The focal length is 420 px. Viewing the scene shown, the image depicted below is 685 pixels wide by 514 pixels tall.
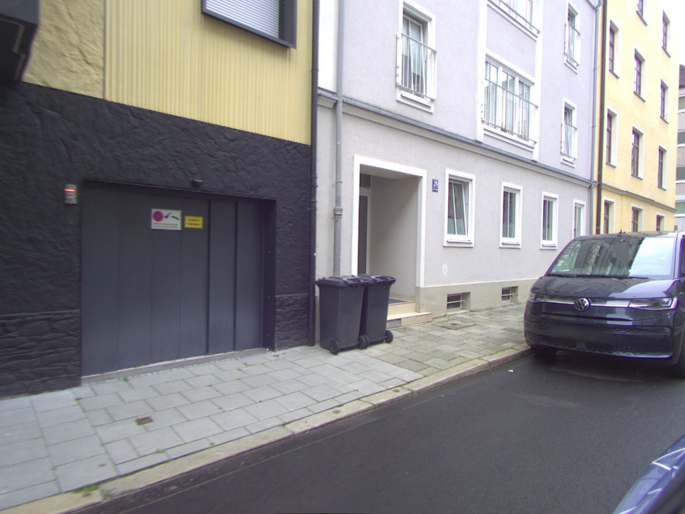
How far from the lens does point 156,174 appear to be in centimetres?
491

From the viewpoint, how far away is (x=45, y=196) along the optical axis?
13.7 feet

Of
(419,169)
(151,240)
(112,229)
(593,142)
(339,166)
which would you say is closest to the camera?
(112,229)

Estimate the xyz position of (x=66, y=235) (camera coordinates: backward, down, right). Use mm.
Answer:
(-4350, -214, -2905)

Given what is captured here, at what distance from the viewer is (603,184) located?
50.7ft

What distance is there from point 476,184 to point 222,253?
632cm

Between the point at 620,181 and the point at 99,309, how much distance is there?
18.6 m

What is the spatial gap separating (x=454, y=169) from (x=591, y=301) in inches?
172

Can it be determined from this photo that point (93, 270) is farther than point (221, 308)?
No

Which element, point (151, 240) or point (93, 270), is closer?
point (93, 270)

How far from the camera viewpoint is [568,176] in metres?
13.4

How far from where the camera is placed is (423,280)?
8614 mm

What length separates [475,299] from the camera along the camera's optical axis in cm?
989

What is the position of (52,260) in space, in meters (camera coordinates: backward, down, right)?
(-4.24, 0.03, -2.98)

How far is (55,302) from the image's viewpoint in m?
4.28

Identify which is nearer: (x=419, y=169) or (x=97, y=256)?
(x=97, y=256)

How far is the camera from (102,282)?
16.1 feet

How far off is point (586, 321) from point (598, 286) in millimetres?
486

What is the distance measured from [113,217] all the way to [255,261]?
80.4 inches

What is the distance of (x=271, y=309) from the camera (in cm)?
627

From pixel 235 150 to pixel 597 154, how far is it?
13.7 m

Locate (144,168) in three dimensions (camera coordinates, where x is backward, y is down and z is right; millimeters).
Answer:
(-4860, -993, -2321)

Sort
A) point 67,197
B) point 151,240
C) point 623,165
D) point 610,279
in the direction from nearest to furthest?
point 67,197 < point 151,240 < point 610,279 < point 623,165
